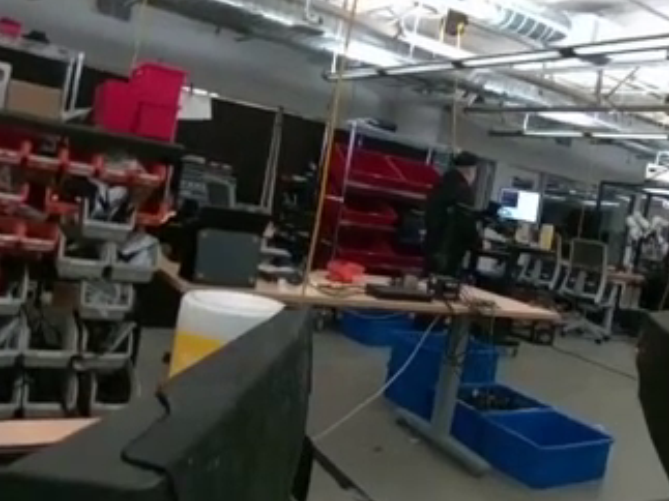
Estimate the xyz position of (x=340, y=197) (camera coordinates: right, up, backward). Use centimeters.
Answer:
(5.6, 36.6, -461.8)

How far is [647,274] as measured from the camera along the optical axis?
16.867ft

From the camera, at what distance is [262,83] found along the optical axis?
530.8 cm

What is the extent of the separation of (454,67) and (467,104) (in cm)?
39.7

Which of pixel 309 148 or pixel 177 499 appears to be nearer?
pixel 177 499

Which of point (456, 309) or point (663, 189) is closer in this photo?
point (456, 309)

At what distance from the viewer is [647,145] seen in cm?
525.2

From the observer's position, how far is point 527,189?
5.35 metres

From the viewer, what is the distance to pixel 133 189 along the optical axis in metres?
2.23

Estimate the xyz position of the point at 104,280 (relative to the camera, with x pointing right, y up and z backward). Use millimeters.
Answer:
(-708, -90, -2185)

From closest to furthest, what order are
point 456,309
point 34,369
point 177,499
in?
point 177,499 → point 34,369 → point 456,309

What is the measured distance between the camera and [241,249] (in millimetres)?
2039

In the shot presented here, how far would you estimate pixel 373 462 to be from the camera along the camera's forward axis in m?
2.88

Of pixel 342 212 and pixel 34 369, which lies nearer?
pixel 34 369

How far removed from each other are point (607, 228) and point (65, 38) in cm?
436.9

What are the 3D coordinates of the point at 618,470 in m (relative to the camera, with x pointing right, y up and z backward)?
(1.356, -1.051, -3.114)

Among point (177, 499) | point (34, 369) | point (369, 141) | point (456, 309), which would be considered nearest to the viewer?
point (177, 499)

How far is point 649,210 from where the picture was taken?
519.3 cm

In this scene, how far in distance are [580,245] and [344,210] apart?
200.0 cm

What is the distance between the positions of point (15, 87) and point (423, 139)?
3.76 m

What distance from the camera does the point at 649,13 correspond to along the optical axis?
4393 mm

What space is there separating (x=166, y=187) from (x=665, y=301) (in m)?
4.27

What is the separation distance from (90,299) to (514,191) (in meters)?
3.69
